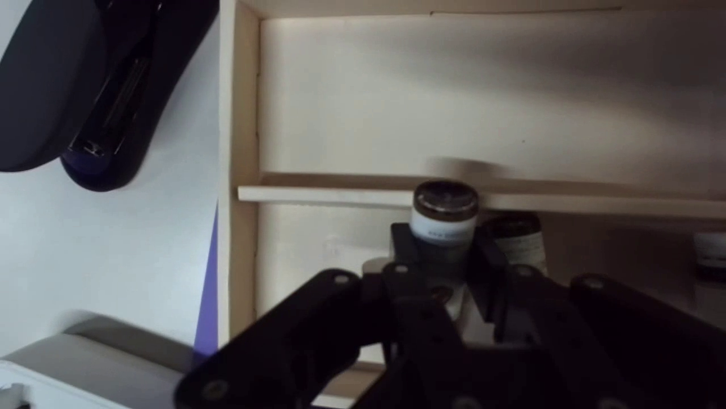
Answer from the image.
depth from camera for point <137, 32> Point <137, 32> sits about 17.9 cm away.
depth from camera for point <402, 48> Point <402, 48> sits about 19.0 cm away.
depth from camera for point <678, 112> Point <678, 112> sits about 17.8 cm away.
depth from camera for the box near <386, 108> The box near <386, 108> sits about 19.3 cm away.
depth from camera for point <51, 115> Point <51, 115> sits about 16.3 cm away.
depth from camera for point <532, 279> Point <532, 279> sits about 12.3 cm away.
